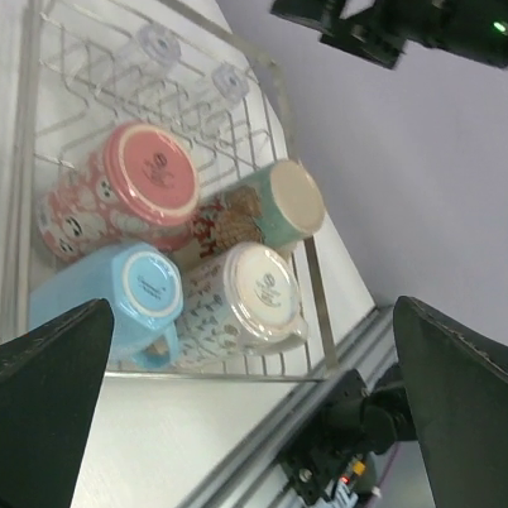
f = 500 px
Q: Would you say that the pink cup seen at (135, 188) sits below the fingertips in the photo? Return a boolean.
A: false
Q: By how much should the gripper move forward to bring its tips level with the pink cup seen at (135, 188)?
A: approx. 7 inches
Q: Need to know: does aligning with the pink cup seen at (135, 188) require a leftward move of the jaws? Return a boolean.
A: true
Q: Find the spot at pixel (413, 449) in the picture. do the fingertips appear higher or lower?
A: higher
